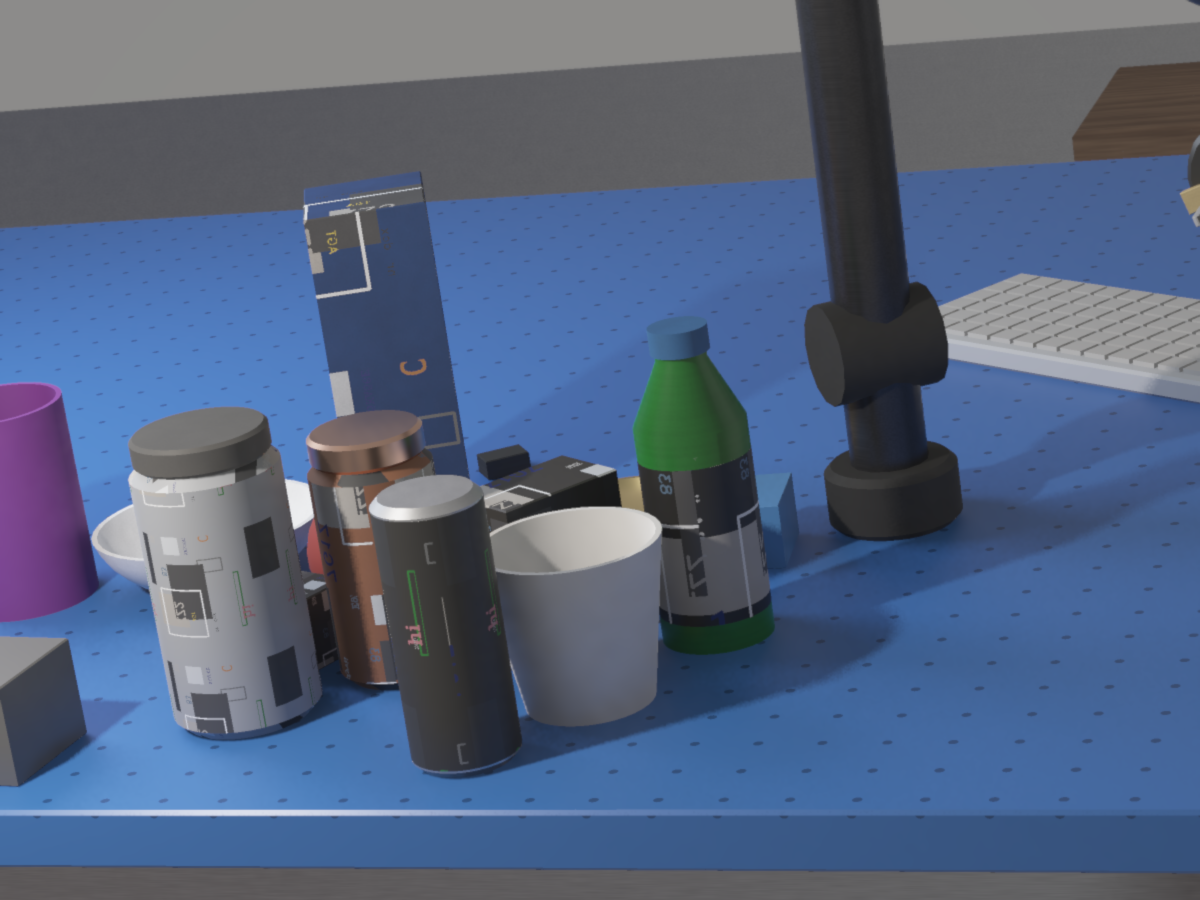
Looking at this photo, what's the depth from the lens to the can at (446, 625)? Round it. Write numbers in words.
Five feet
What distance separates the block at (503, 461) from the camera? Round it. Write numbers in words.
Seven feet
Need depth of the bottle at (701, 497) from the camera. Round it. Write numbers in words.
Five feet
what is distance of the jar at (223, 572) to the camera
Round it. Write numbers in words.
Five feet
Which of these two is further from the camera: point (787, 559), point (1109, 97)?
Point (1109, 97)
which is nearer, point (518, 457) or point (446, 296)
Point (518, 457)
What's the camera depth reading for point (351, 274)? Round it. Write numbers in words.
Six feet
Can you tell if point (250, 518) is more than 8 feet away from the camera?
No
